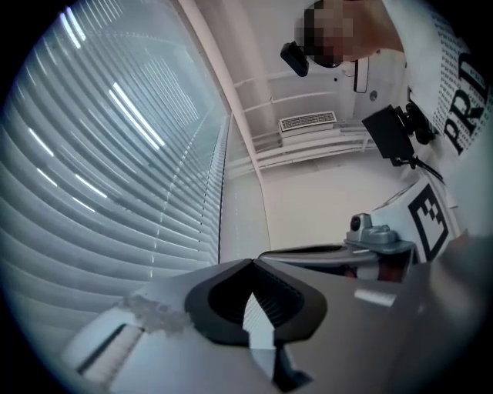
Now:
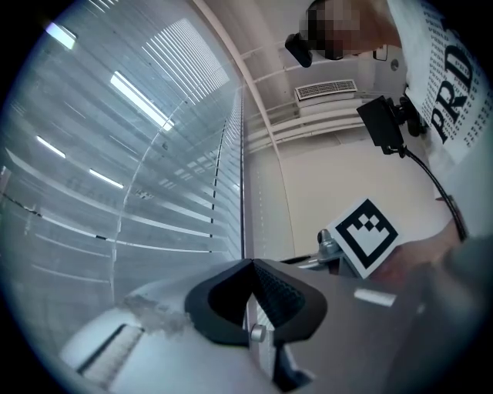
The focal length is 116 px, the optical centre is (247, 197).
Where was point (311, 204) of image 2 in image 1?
[290, 227]
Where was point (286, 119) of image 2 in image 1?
[270, 147]
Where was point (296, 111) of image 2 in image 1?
[279, 140]
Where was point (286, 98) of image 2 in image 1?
[272, 127]
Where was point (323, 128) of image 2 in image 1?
[303, 157]
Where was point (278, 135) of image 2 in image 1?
[261, 162]
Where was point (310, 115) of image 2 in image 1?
[291, 145]
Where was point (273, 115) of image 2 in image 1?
[258, 142]
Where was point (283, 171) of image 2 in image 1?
[265, 196]
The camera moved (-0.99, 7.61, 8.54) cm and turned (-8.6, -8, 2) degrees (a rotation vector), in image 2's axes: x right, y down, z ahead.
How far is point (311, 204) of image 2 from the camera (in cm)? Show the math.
Match in image 1: (290, 227)
Lens distortion: small
With the camera's turn undone = (290, 227) rotated by (8.6, 8, -2) degrees = (309, 208)
Shift in y = 208 - 204 = 4 px, too small to triangulate
Depth by eye ≈ 132.4 cm
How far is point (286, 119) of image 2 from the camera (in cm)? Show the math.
Match in image 1: (270, 147)
Lens distortion: too large to triangulate
Depth by eye ≈ 161.4 cm
